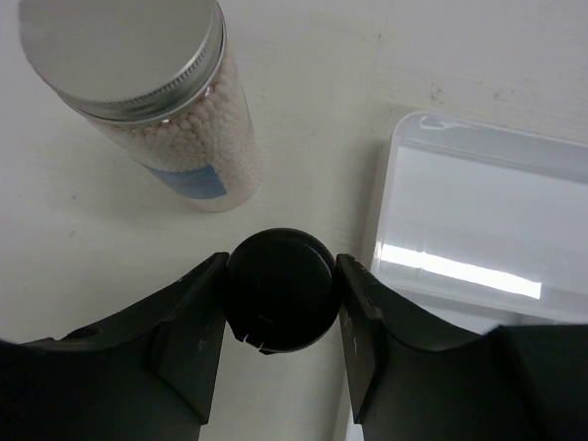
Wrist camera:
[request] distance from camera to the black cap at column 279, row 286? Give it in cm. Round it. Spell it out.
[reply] Thirteen centimetres
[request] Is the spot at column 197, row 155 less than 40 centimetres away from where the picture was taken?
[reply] Yes
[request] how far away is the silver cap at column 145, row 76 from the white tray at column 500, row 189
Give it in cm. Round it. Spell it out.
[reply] Twenty-three centimetres
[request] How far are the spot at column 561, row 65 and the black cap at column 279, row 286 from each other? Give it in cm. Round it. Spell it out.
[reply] Twenty-seven centimetres
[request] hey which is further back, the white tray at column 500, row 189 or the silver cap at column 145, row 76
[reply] The white tray
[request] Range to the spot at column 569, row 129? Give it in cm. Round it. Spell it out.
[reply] Twenty-six centimetres
